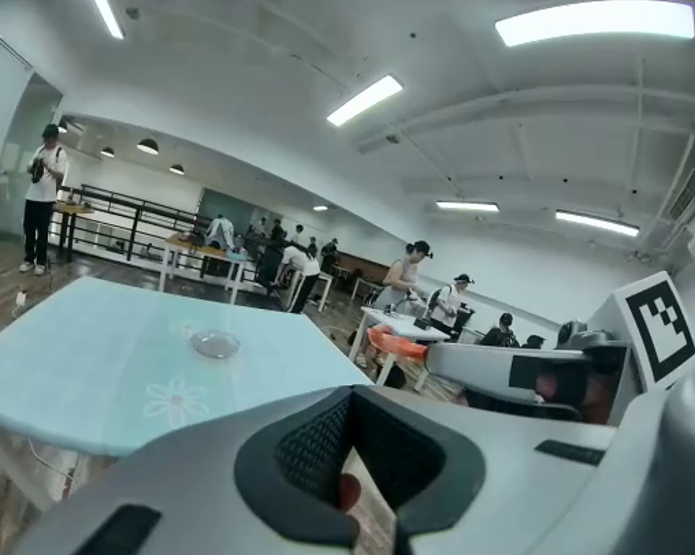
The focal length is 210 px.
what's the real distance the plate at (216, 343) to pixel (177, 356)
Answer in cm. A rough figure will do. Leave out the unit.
14
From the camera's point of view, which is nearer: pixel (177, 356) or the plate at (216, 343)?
pixel (177, 356)
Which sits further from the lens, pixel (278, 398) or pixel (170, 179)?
pixel (170, 179)
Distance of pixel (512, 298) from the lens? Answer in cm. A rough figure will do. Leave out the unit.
362
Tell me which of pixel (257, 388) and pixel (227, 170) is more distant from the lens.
pixel (227, 170)
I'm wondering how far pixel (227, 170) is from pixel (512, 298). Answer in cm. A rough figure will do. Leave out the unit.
767
